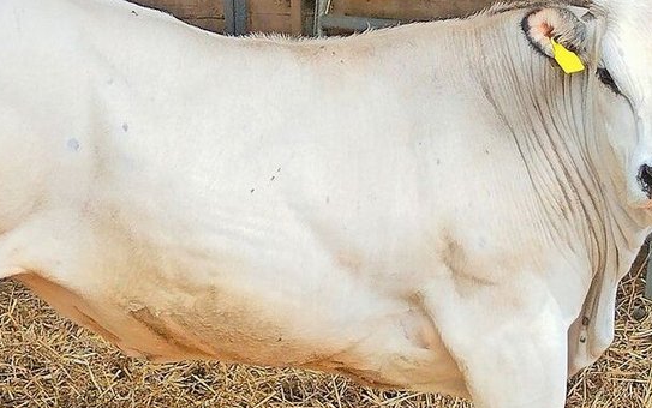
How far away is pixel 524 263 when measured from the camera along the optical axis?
13.0ft

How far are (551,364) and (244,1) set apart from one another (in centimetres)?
327

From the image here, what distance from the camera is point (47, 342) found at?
20.0ft

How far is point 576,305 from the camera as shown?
4086mm

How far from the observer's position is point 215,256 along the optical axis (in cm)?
385

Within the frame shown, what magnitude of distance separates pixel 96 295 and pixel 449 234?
0.93 m

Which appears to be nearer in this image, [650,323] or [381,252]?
[381,252]

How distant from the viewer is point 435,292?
3.98m

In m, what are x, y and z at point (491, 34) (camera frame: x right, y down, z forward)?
(0.46, -0.47, 4.19)

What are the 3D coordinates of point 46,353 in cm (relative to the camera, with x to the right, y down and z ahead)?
(-111, 59, 598)

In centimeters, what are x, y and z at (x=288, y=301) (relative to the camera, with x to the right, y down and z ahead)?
(-10, 25, 392)

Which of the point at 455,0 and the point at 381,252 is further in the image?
the point at 455,0

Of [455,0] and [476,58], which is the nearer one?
[476,58]

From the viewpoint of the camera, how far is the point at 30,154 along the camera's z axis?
3727 millimetres

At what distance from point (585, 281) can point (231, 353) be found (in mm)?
981

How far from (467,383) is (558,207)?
0.53 m

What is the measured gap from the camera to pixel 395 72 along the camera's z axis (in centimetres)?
415

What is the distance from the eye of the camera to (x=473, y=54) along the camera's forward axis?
13.7 ft

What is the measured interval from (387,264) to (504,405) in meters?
0.48

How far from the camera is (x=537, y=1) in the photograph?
4.17 m

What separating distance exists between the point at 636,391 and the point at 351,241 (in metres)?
1.91
